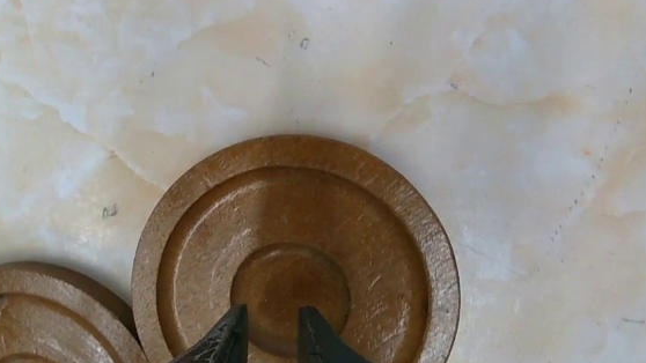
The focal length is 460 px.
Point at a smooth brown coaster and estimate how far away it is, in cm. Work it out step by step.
Pixel: (281, 223)
Edges: (148, 355), (435, 216)
Apparent span = √((435 − 148)² + (355 − 216)²) = 319 px
Actual span ≈ 10.8 cm
Depth = focal length × actual span / apparent span = 460 × 10.8 / 319 = 15.6 cm
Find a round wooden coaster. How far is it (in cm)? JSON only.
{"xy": [14, 330], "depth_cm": 16.7}
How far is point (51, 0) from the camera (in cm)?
15.1
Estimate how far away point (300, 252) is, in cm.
15.0
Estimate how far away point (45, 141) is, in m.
0.160
